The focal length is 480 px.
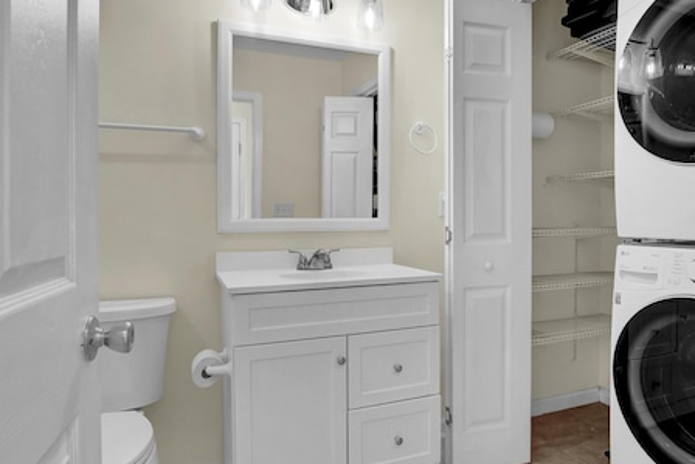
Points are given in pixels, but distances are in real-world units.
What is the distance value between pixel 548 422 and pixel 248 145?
215 centimetres

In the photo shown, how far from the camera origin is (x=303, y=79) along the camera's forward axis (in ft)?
7.31

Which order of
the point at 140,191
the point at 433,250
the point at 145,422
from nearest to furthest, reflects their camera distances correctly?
the point at 145,422 → the point at 140,191 → the point at 433,250

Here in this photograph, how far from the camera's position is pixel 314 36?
2.21 meters

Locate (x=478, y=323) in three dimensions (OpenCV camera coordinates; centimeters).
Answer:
(58, 40, 210)

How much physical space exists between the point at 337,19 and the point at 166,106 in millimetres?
887

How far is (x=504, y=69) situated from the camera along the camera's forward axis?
6.87 ft

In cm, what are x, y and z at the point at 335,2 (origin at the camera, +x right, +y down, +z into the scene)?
(-5, -110, 225)

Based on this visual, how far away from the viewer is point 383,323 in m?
1.83

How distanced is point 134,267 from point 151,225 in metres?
0.18

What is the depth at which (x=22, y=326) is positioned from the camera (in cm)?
50

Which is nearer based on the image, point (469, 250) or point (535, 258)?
point (469, 250)

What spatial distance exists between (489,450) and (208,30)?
2.21 metres

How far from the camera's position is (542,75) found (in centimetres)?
262

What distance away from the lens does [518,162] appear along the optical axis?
212cm

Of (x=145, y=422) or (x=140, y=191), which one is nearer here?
(x=145, y=422)

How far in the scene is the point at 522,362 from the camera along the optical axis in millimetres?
2164

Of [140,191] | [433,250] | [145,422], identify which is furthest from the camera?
[433,250]

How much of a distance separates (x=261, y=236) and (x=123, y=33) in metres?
1.00

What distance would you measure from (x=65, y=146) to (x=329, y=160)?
5.56 ft

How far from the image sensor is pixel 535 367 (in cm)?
272

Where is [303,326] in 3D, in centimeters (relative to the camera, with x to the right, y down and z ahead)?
(-15, 33, 172)

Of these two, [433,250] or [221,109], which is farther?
[433,250]
